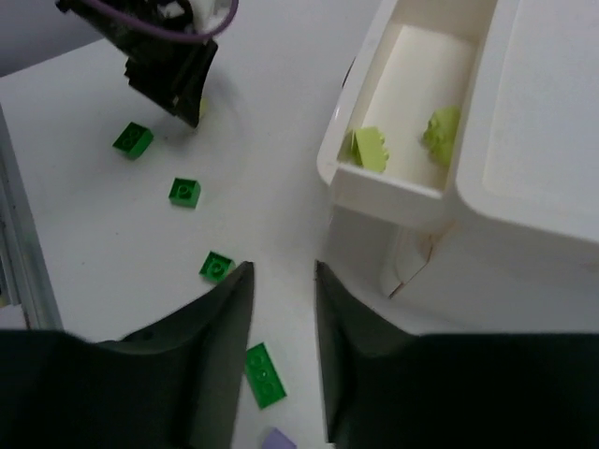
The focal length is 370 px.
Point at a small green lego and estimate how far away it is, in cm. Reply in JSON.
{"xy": [260, 373], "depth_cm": 40.7}
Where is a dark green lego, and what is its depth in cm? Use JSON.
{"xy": [183, 195], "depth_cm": 48.2}
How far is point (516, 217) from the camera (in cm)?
20.3
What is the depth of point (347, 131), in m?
0.28
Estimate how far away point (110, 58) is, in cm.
60.4
